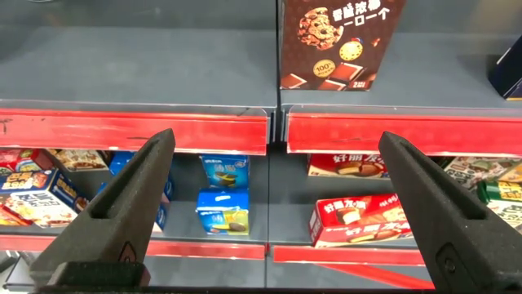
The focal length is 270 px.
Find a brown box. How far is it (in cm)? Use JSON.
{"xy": [338, 31], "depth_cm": 22.0}
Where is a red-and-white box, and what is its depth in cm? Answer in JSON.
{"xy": [364, 219], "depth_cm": 52.1}
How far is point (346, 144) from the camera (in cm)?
27.1
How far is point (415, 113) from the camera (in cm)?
26.2
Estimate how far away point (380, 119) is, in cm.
25.7
